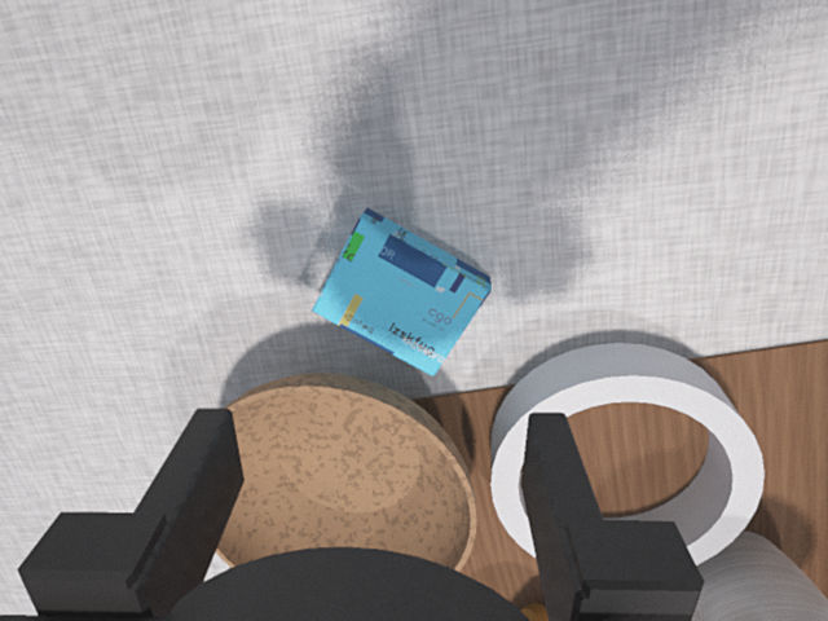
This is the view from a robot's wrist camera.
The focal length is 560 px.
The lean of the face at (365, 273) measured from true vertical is 90°.
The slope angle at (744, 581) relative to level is 82°.
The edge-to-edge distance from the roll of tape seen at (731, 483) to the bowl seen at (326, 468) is 0.7 cm.
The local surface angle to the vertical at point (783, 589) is 5°.
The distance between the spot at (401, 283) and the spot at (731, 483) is 13.9 cm.
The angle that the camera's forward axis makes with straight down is 25°.
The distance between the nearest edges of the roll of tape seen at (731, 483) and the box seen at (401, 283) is 3.2 cm.
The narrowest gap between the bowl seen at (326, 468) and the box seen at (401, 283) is 1.2 cm.
